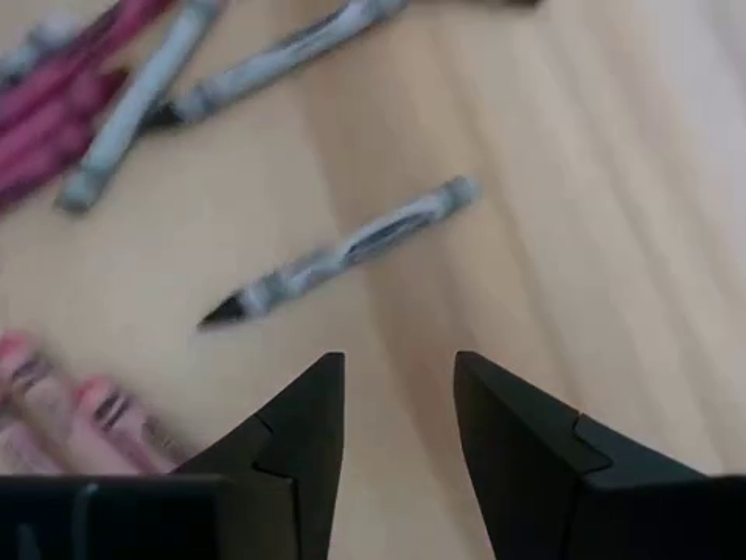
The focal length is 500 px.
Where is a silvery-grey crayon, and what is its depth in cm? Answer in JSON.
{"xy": [283, 287], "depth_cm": 15.2}
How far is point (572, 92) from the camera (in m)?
0.166
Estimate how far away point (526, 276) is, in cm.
15.9
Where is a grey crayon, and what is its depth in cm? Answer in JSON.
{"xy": [224, 87], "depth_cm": 15.4}
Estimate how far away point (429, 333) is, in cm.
15.5
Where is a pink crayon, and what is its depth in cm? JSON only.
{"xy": [131, 427], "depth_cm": 14.1}
